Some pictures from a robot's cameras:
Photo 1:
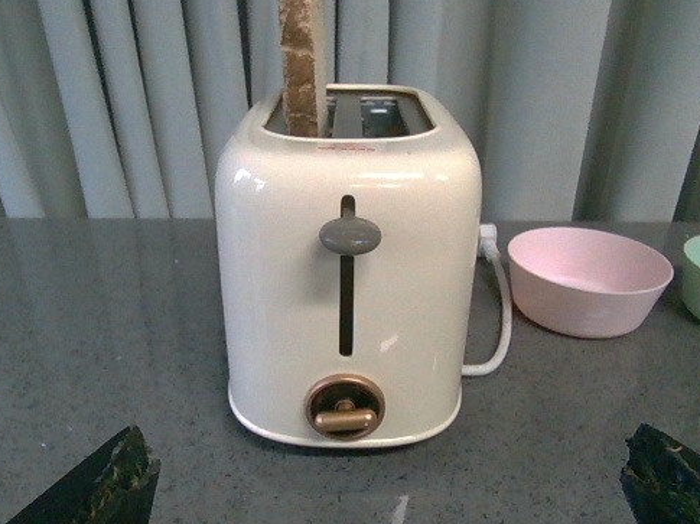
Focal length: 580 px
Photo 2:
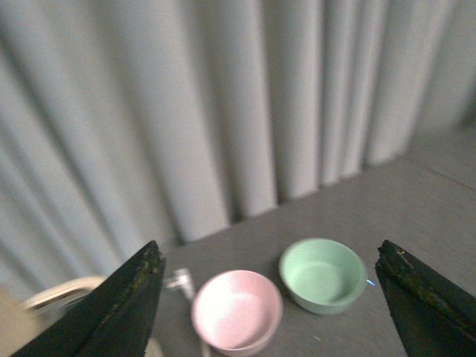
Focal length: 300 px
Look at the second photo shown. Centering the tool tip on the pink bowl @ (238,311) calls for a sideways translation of 8 mm left.
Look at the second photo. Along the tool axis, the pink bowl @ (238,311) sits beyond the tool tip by 210 mm.
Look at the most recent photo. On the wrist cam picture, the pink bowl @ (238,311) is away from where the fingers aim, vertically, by 318 mm down.
